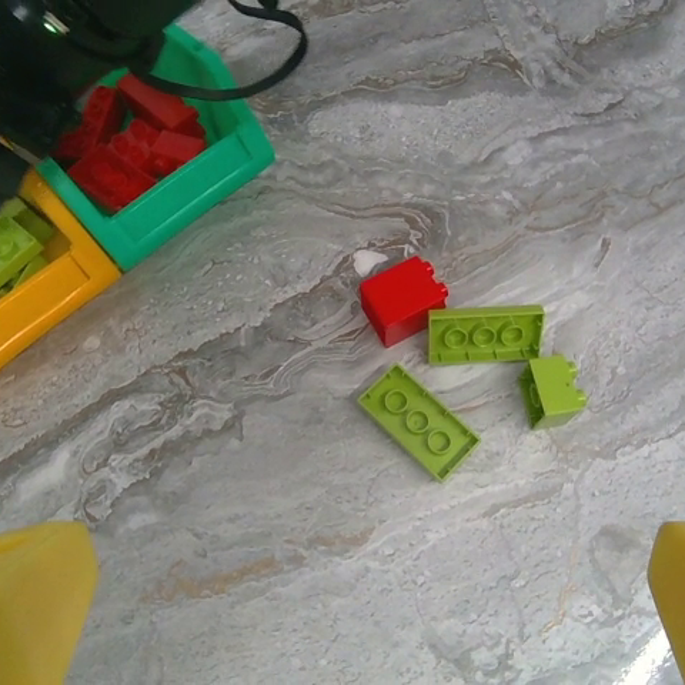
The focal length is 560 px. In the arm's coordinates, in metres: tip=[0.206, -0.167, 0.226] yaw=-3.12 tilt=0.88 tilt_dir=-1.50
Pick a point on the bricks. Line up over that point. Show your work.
Bricks: at (420, 420)
Where the gripper would land: (394, 583)
Gap right in the image ≈ 0.016 m
Gap up in the image ≈ 0.084 m
Image right, in the arm's axes = (cos(yaw), sin(yaw)) = (cos(-3.12), sin(-3.12)) = (-1.000, -0.022)
Image up, in the arm's axes = (-sin(yaw), cos(yaw)) = (0.022, -1.000)
Move = gap right × image right + gap up × image up = 0.016 × (-1.000, -0.022) + 0.084 × (0.022, -1.000) = (-0.014, -0.084) m
New position = tip + move = (0.206, -0.167) + (-0.014, -0.084) = (0.192, -0.251) m
Length of the move = √((-0.014)² + (-0.084)²) = 0.085 m
Lined up already (within 0.02 m)? 0.085 ≥ 0.02, so no
